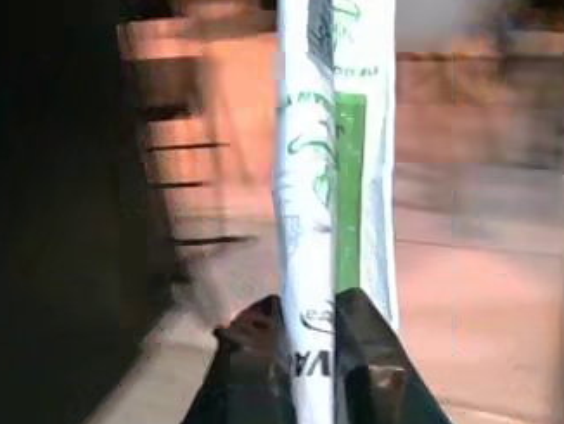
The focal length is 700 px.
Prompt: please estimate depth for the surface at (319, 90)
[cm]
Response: 9.4

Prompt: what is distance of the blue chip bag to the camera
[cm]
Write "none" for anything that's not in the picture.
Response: none

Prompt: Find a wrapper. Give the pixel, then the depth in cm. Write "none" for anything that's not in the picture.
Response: (324, 109), 9.6 centimeters

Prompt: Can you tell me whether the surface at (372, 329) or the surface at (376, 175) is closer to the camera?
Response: surface at (372, 329)

